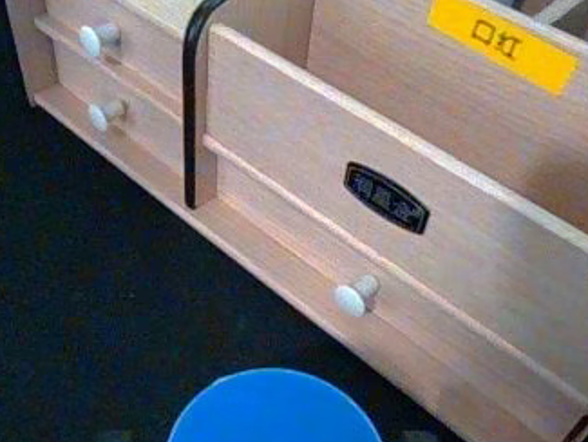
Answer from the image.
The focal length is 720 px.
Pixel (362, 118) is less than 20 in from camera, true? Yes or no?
Yes.

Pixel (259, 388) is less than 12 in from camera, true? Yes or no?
Yes.

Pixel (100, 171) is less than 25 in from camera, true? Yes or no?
Yes.

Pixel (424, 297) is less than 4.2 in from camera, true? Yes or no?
No.

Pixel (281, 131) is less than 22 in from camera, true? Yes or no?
Yes.

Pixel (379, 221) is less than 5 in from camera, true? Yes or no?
No.

